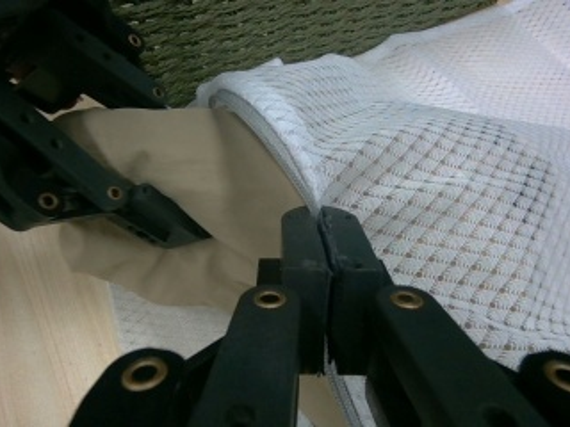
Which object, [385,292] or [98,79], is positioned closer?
[385,292]

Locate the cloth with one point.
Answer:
(200, 178)

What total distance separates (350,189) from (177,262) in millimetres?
84

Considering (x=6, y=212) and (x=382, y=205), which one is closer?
(x=6, y=212)

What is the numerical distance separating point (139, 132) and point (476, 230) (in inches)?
6.24

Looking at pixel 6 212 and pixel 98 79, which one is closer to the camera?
pixel 6 212

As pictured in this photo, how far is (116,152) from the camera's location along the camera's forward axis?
0.474ft

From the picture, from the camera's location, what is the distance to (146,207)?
0.448ft

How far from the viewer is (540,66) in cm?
33.6

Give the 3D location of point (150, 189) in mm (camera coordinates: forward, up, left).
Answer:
(139, 9, 48)

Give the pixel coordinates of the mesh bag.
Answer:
[478,187]

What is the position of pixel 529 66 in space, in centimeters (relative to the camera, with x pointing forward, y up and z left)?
(33.5, 12.8, -21.3)

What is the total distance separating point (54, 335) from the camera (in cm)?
20.8

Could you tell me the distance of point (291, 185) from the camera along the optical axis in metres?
0.13

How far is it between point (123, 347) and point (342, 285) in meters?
0.17

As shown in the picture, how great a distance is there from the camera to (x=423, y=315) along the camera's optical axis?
0.07 metres

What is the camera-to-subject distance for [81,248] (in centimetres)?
17.2

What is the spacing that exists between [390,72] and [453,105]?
57mm

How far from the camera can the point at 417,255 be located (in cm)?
17.4
